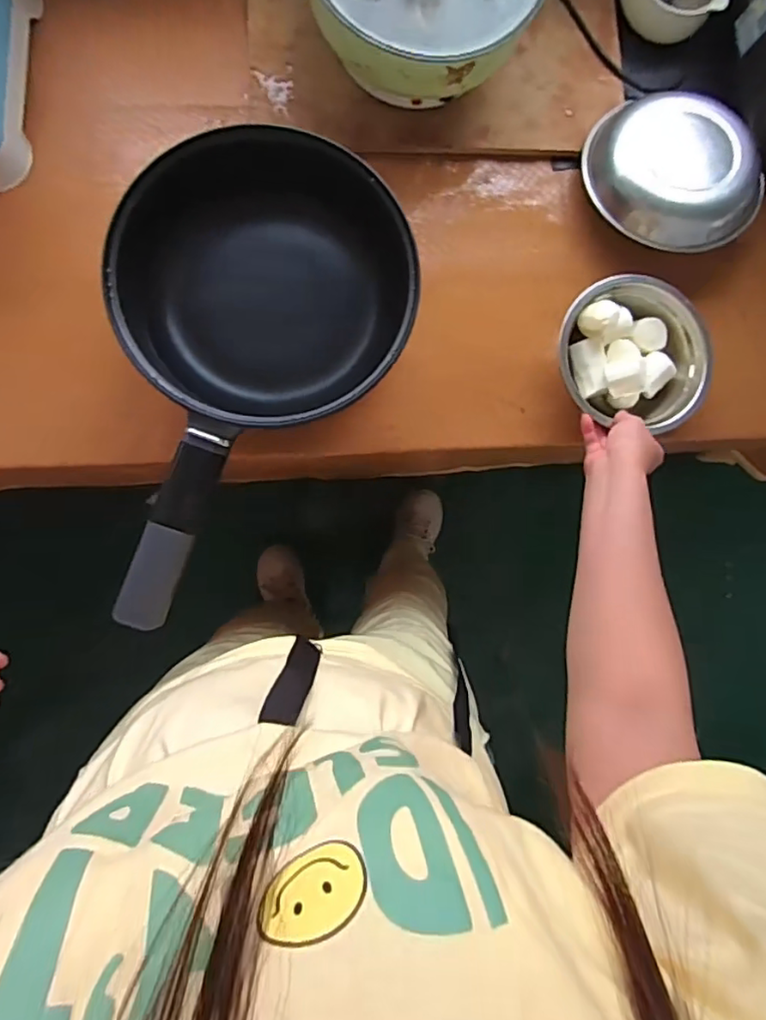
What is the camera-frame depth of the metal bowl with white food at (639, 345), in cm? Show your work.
Edge pixels: (653, 277), (654, 436)
True size parallel to the image plane ≈ 17.5 cm
Size in pixels = sqrt((654 - 653)^2 + (436 - 277)^2) = 159 px
Focal length ≈ 580 px
Distance = focal length * true size / size in pixels = 580 * 17.5 / 159 = 63.8 cm
